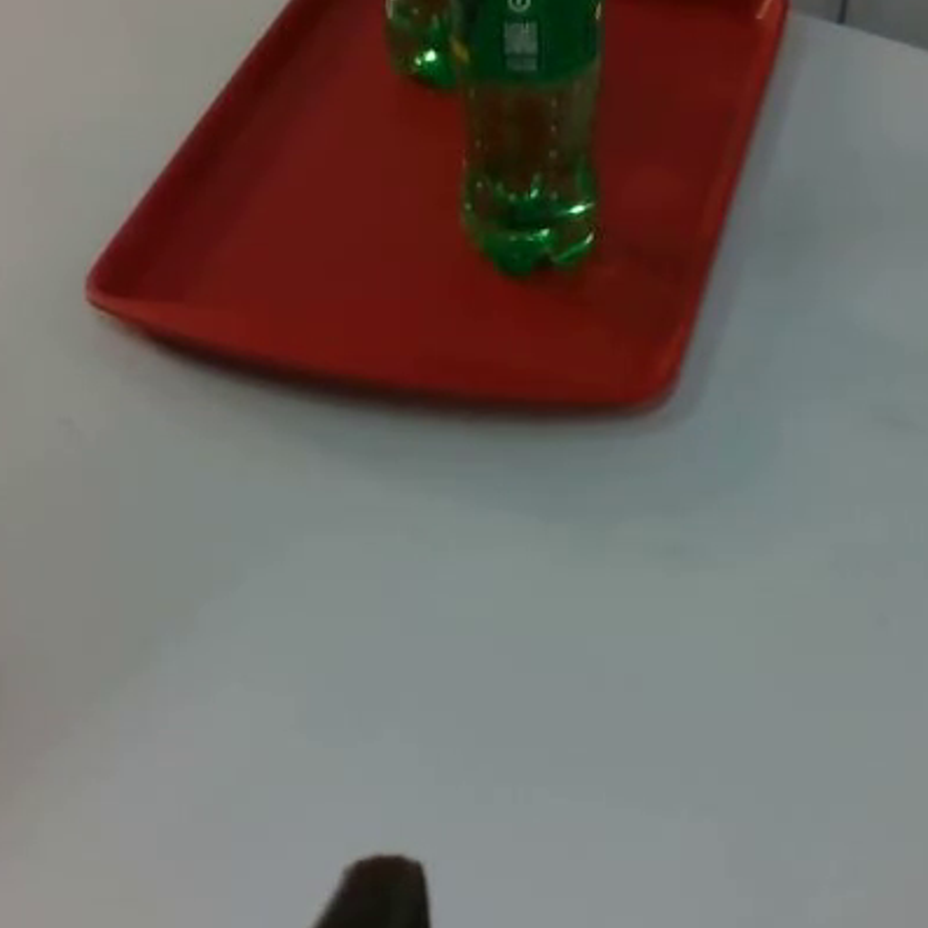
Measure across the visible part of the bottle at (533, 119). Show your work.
Real size ≈ 5.2 cm
Edges: (468, 119), (594, 119)
Apparent size = 594 - 468 = 126 px
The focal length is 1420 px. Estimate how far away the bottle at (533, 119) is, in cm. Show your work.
Depth = focal length * real size / apparent size = 1420 * 5.2 / 126 = 58.6 cm
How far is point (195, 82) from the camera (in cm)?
75.0
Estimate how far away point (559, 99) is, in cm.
56.9
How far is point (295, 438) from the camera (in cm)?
56.6
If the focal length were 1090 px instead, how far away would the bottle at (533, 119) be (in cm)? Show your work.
Depth = focal length * real size / apparent size = 1090 * 5.2 / 126 = 45.0 cm
